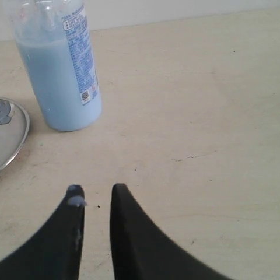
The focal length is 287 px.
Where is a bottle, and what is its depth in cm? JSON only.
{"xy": [62, 81], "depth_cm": 33.8}
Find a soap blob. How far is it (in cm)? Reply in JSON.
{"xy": [76, 201], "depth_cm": 9.9}
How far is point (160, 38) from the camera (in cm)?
56.2
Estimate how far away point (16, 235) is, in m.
0.28
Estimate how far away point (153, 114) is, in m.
0.39
